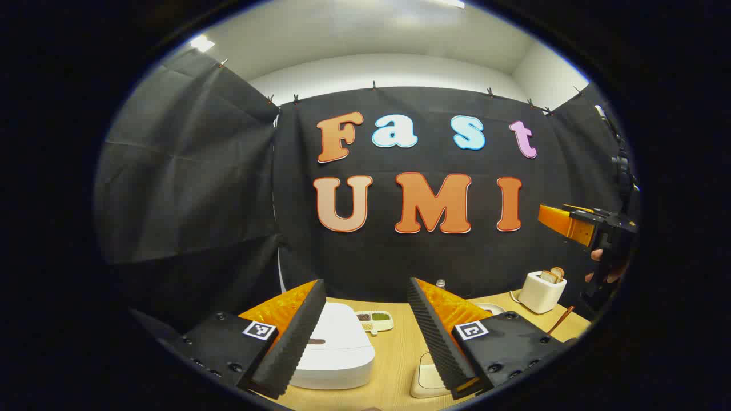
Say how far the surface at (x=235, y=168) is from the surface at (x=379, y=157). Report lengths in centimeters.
73.5 cm.

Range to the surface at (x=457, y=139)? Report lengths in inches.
30.2 in.

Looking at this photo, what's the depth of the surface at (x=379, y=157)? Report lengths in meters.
0.880 m.

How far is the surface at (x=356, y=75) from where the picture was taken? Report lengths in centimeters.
102.2 cm.

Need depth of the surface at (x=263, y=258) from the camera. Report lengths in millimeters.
924 mm.

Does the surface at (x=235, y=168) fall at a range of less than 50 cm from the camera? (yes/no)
No.

